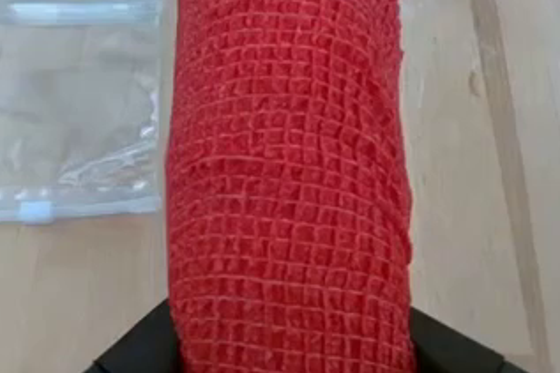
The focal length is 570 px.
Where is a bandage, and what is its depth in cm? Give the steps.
Pixel: (290, 175)
Edge pixels: (166, 234), (409, 225)
Size in pixels = sqrt((409 - 166)^2 + (234 - 225)^2) = 243 px
Actual size: about 3.8 cm
Distance from the camera = focal length * actual size / size in pixels = 570 * 3.8 / 243 = 8.9 cm
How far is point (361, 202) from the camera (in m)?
0.08
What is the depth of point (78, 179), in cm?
27.2
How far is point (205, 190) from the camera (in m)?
0.09
